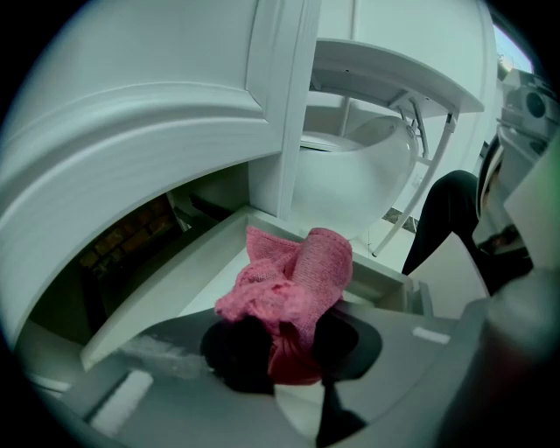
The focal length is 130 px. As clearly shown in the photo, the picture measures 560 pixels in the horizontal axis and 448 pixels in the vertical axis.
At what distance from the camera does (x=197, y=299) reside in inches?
5.02

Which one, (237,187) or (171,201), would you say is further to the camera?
(171,201)

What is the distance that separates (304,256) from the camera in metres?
0.082

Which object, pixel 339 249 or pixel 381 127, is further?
pixel 381 127

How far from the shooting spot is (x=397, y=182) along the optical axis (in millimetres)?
392

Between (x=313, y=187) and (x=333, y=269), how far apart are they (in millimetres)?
407

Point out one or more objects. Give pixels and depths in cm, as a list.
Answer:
- white toilet [350,175]: 39.7 cm
- pink cloth [293,289]: 7.0 cm

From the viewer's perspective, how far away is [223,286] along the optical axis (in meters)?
0.147

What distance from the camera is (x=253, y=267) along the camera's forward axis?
81 millimetres

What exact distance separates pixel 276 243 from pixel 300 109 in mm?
152

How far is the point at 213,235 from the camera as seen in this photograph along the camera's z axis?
0.133 metres

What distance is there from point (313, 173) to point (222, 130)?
0.396 metres

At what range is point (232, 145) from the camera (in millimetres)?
74

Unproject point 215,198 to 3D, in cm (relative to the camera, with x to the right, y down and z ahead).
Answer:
(-13.3, -5.6, 24.1)

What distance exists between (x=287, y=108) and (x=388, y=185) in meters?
0.493

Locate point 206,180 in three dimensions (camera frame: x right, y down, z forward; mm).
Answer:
(-146, -88, 226)

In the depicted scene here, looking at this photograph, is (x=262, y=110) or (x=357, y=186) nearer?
(x=262, y=110)

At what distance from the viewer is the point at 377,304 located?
0.461 feet
